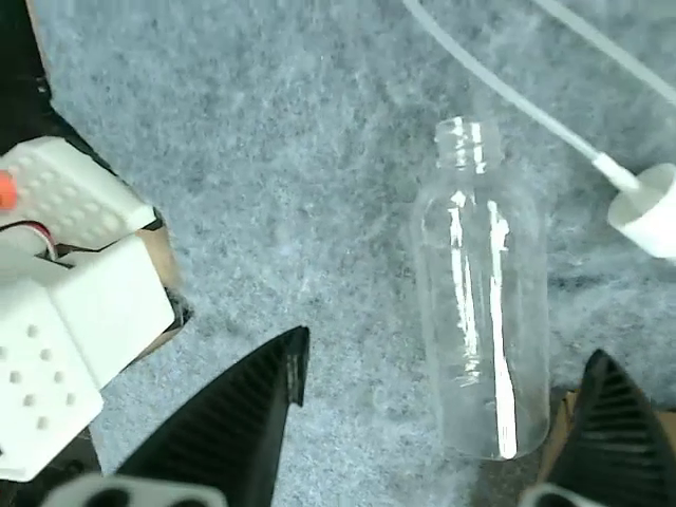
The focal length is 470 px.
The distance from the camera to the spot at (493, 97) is 15.2 cm.
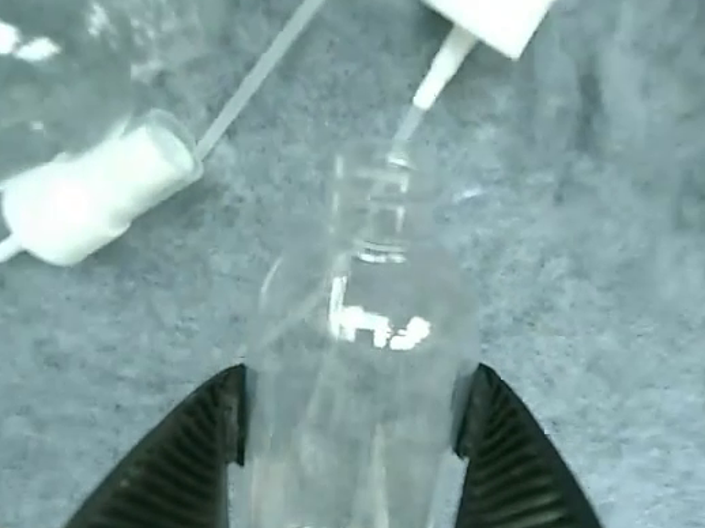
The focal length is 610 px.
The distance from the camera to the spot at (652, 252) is 16.0 cm.
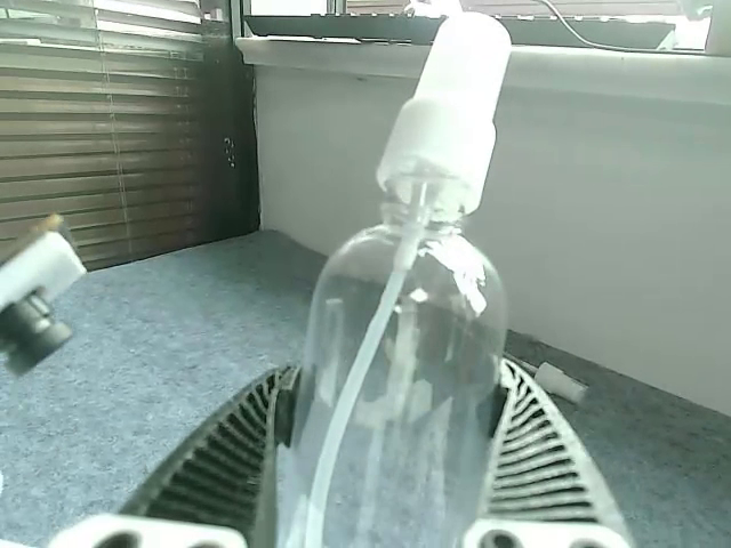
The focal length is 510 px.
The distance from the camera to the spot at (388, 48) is 53.2 cm.
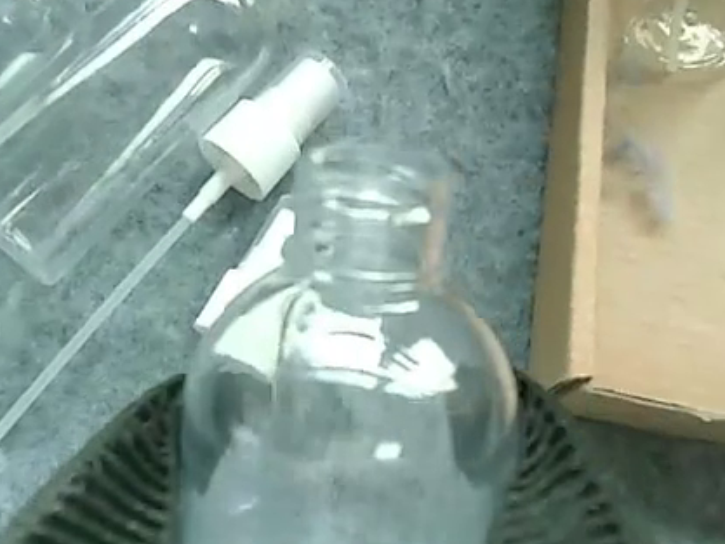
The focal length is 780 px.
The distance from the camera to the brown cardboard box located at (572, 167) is 18.7 cm.
